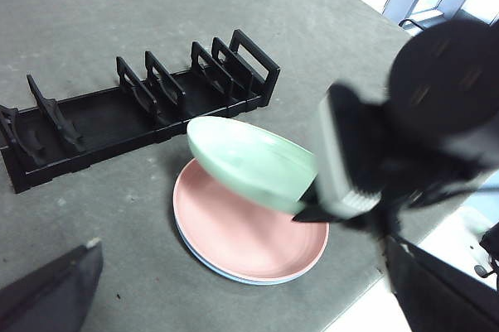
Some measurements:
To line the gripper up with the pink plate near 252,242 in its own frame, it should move 8 mm to the right and 192 mm down.
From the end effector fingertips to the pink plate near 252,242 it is 353 mm.
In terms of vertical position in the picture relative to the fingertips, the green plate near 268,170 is further up.
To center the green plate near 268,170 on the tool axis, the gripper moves 26 mm to the right and 94 mm down.
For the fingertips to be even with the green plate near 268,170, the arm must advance 295 mm.
